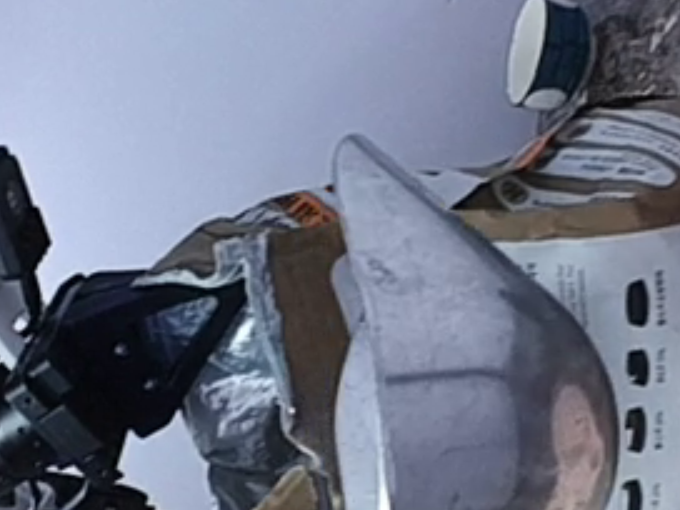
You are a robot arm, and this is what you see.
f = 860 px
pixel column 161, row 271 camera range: 36.2 cm
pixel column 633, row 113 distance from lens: 34.4 cm
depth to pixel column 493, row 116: 96.9 cm
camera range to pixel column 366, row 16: 95.3 cm
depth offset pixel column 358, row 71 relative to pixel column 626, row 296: 68.5 cm
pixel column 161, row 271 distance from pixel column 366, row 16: 66.3 cm
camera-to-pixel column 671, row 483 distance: 27.7 cm
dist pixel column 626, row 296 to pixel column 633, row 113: 11.0 cm
